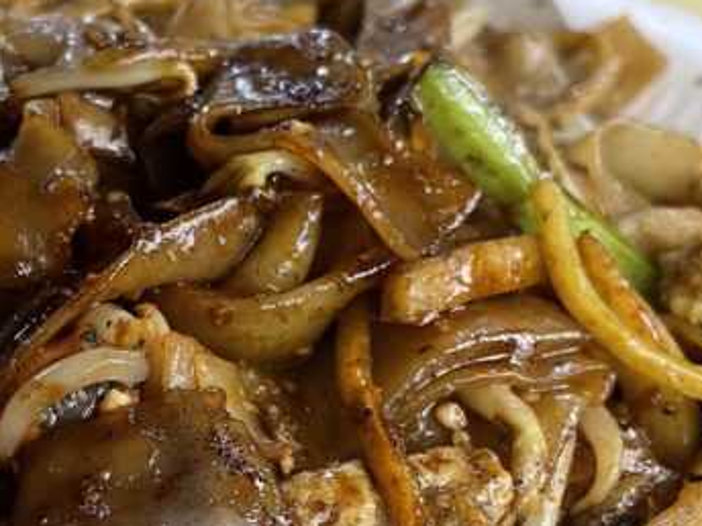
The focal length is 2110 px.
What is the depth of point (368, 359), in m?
0.29
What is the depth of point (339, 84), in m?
0.30
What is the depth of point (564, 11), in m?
0.40
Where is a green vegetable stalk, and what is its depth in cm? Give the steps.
Position in the image: (509, 164)
Endpoints: (417, 82), (656, 294)
Size in pixels = sqrt((656 - 417)**2 + (294 - 82)**2) = 319 px
Actual size ~ 4.6 cm
Depth = focal length * actual size / size in pixels = 2110 * 4.6 / 319 = 30.4 cm
